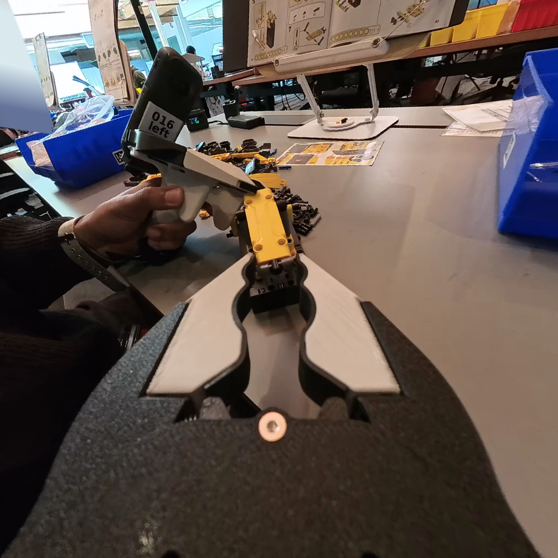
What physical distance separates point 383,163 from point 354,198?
126mm

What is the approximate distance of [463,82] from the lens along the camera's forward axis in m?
3.41

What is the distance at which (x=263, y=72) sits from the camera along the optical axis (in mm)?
504

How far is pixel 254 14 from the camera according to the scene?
0.47 meters

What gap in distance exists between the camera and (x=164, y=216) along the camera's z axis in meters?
0.24

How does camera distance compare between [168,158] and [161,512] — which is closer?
[161,512]

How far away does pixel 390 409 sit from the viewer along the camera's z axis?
2.33 inches

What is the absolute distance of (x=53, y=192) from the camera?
56.1 centimetres

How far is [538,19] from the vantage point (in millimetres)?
1018

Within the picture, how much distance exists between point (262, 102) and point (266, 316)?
3.13 m

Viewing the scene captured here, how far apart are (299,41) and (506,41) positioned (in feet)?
4.45

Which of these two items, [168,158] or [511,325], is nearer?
[511,325]

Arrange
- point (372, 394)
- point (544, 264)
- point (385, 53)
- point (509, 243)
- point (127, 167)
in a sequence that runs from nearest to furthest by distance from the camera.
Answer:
point (372, 394)
point (544, 264)
point (509, 243)
point (127, 167)
point (385, 53)

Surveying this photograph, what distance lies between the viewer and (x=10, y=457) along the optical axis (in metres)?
0.16

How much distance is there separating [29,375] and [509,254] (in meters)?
0.40

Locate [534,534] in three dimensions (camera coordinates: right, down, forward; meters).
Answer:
(0.105, 0.104, 0.096)

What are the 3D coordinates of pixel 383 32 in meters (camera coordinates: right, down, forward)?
(0.163, -0.384, 0.365)

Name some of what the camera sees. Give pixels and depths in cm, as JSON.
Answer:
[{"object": "grey table", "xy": [407, 256], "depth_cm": 22.1}, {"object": "sticker sheet", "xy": [329, 154], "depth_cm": 45.3}, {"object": "white stand", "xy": [331, 55], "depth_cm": 40.9}]
